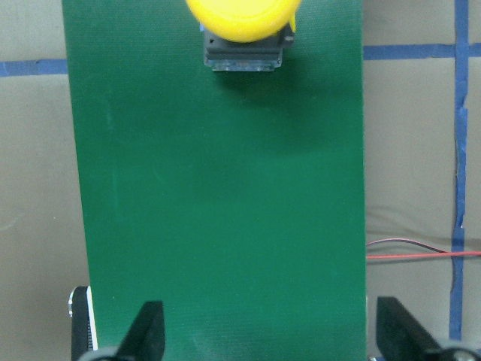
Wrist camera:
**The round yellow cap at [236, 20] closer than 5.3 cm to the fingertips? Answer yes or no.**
no

